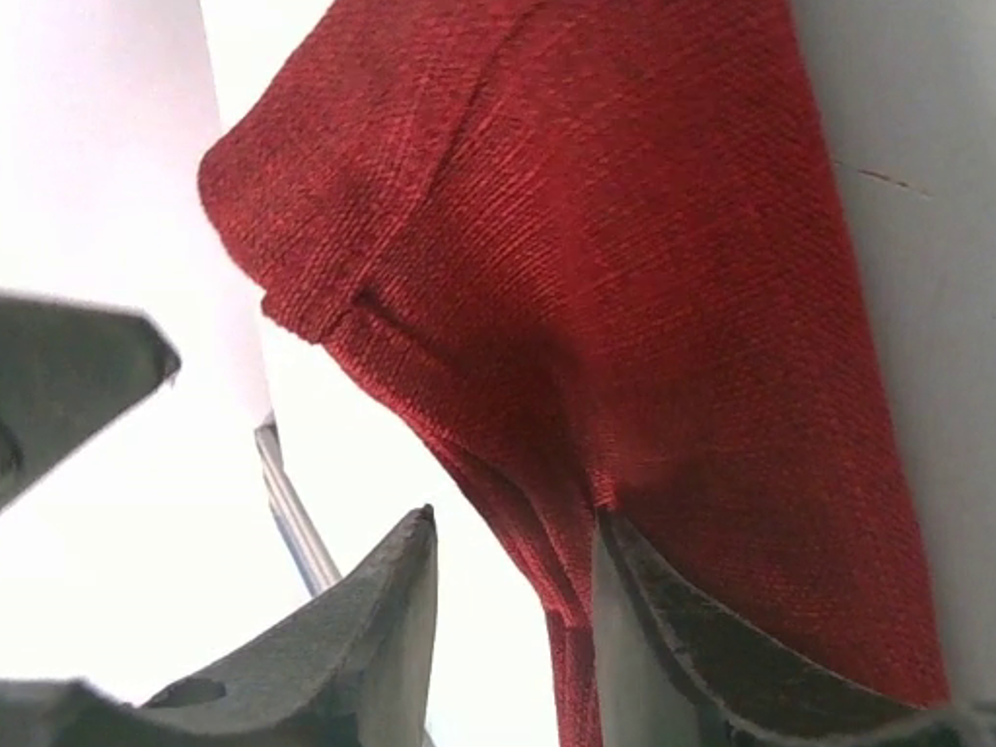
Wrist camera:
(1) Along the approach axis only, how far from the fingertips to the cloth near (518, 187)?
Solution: 9 mm
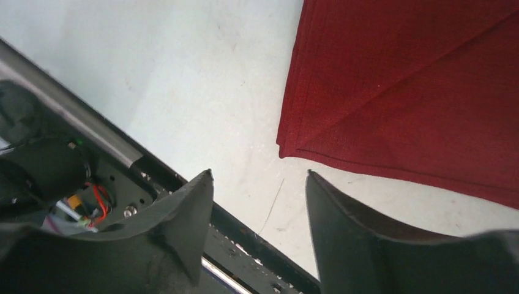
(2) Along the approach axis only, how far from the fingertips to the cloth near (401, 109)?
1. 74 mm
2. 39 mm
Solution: 1
